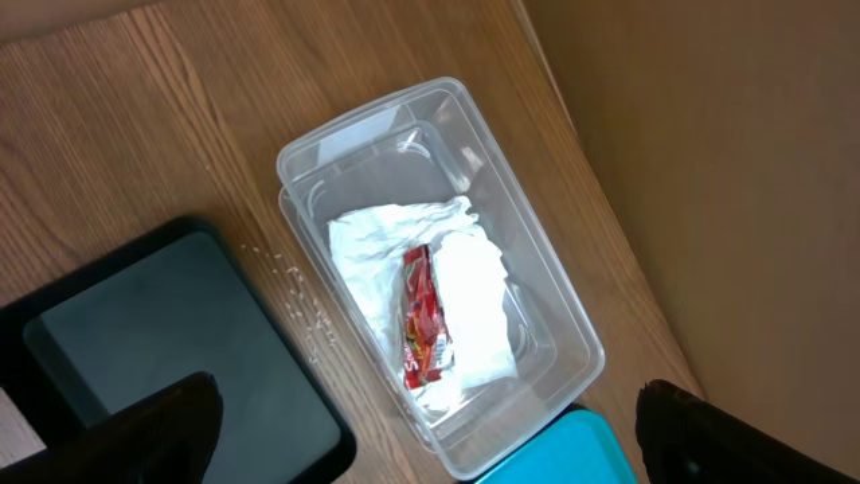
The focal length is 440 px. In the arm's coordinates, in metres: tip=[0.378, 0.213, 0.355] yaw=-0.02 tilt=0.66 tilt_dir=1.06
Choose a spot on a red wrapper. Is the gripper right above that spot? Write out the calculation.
Red wrapper: pixel (427, 358)
Going straight down, the gripper lands at: (303, 316)
Offset right in the picture: about 0.111 m
Offset up in the picture: about -0.037 m
Picture right, in the arm's axes = (cos(yaw), sin(yaw)) = (cos(-0.02), sin(-0.02)) = (1.000, -0.020)
Picture up, in the arm's axes = (-sin(yaw), cos(yaw)) = (0.020, 1.000)
Move = offset right * picture right + offset up * picture up = 0.111 * (1.000, -0.020) + (-0.037) * (0.020, 1.000) = (0.110, -0.039) m
New position = tip + move = (0.378, 0.213) + (0.110, -0.039) = (0.488, 0.174) m
Length of the move = sqrt(0.110^2 + (-0.039)^2) = 0.117 m
Lined up (within 0.02 m)? 0.117 >= 0.02, so no
